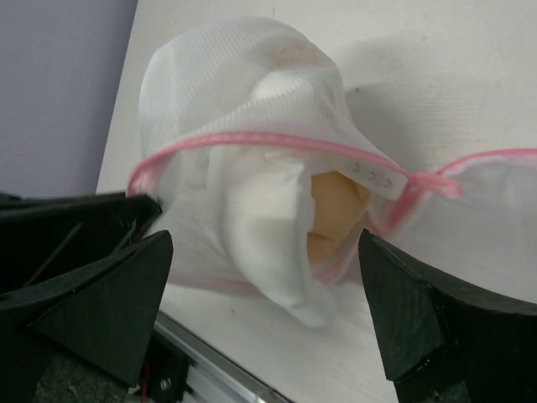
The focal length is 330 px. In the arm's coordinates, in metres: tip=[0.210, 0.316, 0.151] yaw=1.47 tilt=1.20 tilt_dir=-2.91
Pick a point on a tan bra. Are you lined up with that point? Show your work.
Tan bra: at (334, 210)
Where the gripper would land if it went straight down: (295, 243)
Offset right in the picture: about -0.020 m (as if seen from straight overhead; perspective puts the point's pixel right of the landing spot)
Offset up in the picture: about 0.030 m
Picture right, in the arm's axes = (cos(yaw), sin(yaw)) = (cos(1.47), sin(1.47)) = (0.101, 0.995)
Picture up, in the arm's axes = (-sin(yaw), cos(yaw)) = (-0.995, 0.101)
Move = offset right * picture right + offset up * picture up = -0.020 * (0.101, 0.995) + 0.030 * (-0.995, 0.101) = (-0.032, -0.017) m
Target = tip + move = (0.210, 0.316) + (-0.032, -0.017) = (0.178, 0.299) m
Distance to move = sqrt((-0.032)^2 + (-0.017)^2) = 0.036 m
Lined up (within 0.02 m)? 0.036 >= 0.02, so no
